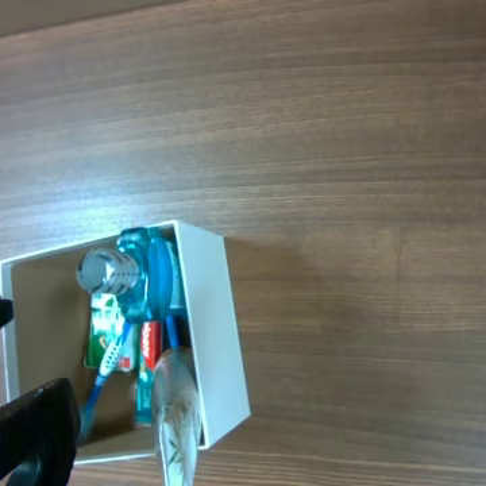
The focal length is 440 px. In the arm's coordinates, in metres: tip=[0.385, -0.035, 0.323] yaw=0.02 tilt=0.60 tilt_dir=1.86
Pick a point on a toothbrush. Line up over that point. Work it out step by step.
Toothbrush: pixel (111, 353)
Where the gripper would land: (362, 328)
Error right in the image ~ -0.250 m
Error up in the image ~ -0.028 m
Image right, in the arm's axes = (cos(yaw), sin(yaw)) = (cos(0.02), sin(0.02)) = (1.000, 0.020)
Image up, in the arm's axes = (-sin(yaw), cos(yaw)) = (-0.020, 1.000)
Move = error right * image right + error up * image up = -0.250 * (1.000, 0.020) + (-0.028) * (-0.020, 1.000) = (-0.249, -0.033) m
New position = tip + move = (0.385, -0.035) + (-0.249, -0.033) = (0.136, -0.068) m
Distance to move = sqrt((-0.249)**2 + (-0.033)**2) = 0.251 m
Lined up before the move (within 0.02 m)? 0.251 >= 0.02, so no
